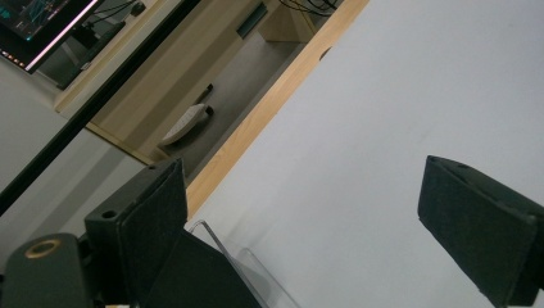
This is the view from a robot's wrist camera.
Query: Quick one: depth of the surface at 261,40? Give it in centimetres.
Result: 214.6 cm
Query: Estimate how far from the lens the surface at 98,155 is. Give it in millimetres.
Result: 1217 mm
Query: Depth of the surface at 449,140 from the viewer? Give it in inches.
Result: 10.1 in
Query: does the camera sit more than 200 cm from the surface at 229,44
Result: Nope
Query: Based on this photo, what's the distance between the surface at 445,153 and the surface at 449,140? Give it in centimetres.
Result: 1.4 cm
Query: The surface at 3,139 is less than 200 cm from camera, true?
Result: Yep
